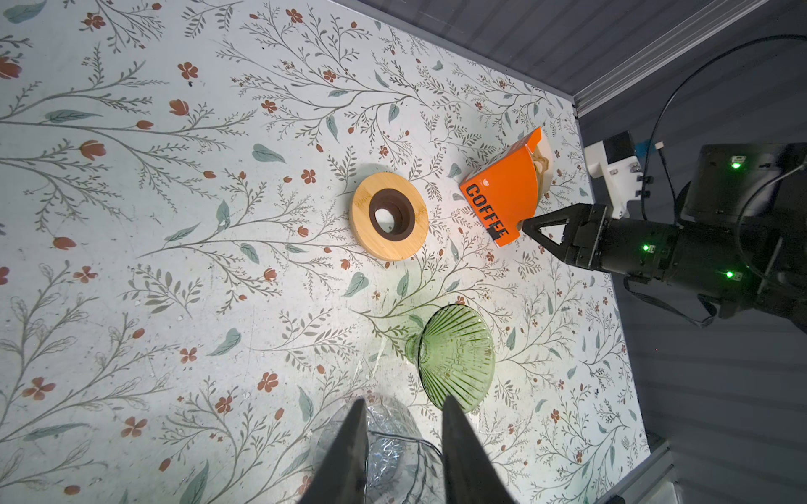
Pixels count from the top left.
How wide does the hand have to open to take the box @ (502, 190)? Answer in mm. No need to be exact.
81 mm
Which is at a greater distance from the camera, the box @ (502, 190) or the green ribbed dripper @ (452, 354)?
the box
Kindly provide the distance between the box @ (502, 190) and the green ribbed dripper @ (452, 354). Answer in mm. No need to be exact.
211 mm
